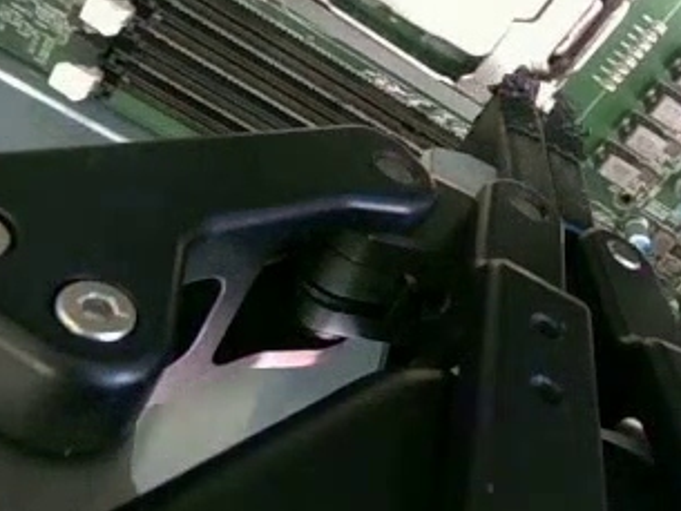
The range from the camera to the spot at pixel (215, 360) is 10.2 centimeters.
Ranking the spot at pixel (610, 239) and the spot at pixel (41, 166) by depth, the farther comes out as the spot at pixel (610, 239).
From the camera's viewpoint, the closer of the spot at pixel (438, 492) and the spot at pixel (322, 213) is the spot at pixel (438, 492).
Comparing how far the spot at pixel (545, 360) and the spot at pixel (324, 324) are from the camera, the farther is the spot at pixel (324, 324).
Straight-line distance, the spot at pixel (545, 360) to the spot at pixel (41, 166): 5.1 centimeters.
